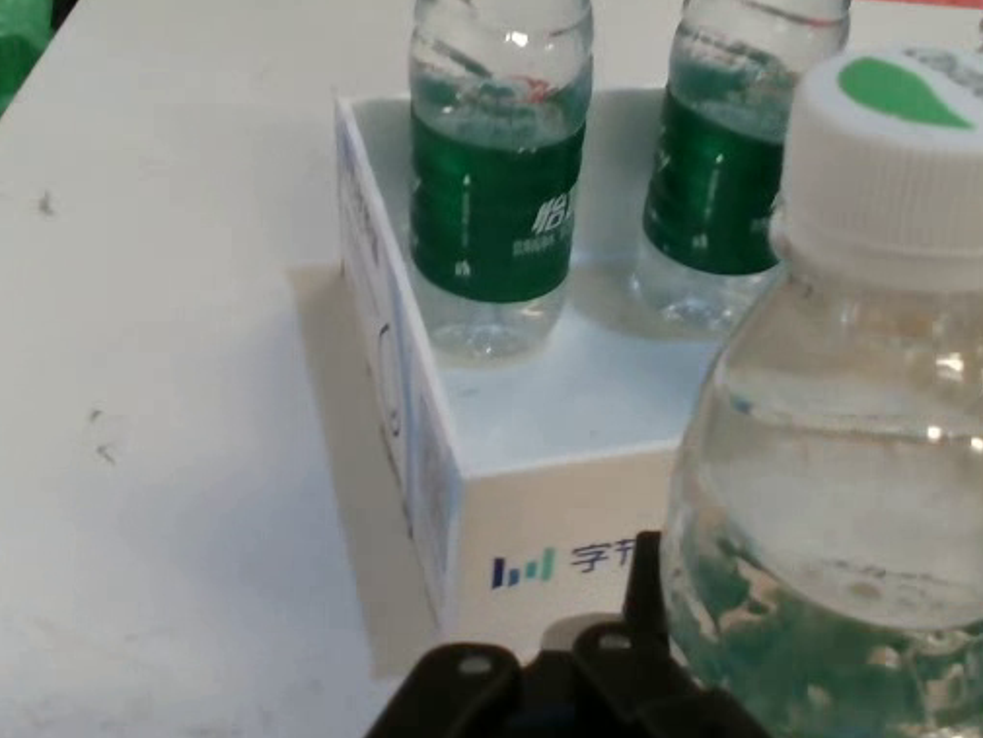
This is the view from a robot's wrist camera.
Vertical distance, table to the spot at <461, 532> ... 61 millimetres
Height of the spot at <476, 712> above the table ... 188 millimetres
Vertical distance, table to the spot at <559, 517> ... 60 millimetres
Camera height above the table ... 295 millimetres
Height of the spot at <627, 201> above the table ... 29 millimetres
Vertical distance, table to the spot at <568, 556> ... 43 millimetres
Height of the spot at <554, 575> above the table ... 35 millimetres
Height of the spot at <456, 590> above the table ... 35 millimetres
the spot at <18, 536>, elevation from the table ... 0 millimetres
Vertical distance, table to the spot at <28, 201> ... 0 millimetres
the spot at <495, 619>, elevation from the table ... 20 millimetres
